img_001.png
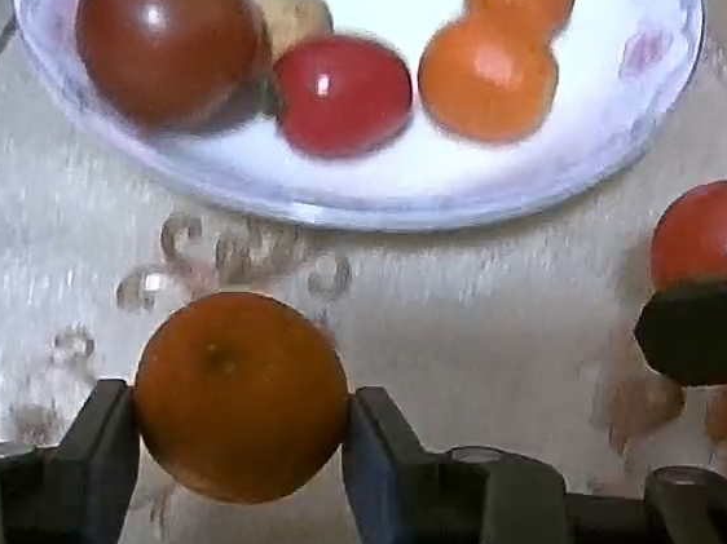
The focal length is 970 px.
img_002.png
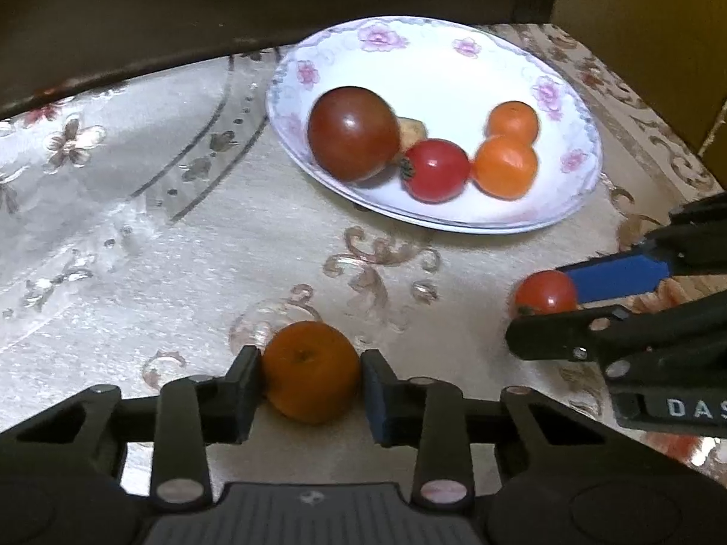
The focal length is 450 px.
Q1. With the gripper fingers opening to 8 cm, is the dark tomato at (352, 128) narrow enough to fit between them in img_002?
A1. Yes.

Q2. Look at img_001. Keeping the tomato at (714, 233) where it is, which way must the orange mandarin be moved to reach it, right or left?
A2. Right.

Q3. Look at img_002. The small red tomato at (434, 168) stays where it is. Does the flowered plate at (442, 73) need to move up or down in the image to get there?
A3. Down.

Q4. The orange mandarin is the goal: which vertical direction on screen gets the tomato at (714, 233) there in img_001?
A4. Down.

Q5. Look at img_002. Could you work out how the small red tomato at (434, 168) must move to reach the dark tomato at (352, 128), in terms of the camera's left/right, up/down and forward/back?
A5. Left 3.8 cm, up 1.4 cm and back 1.2 cm.

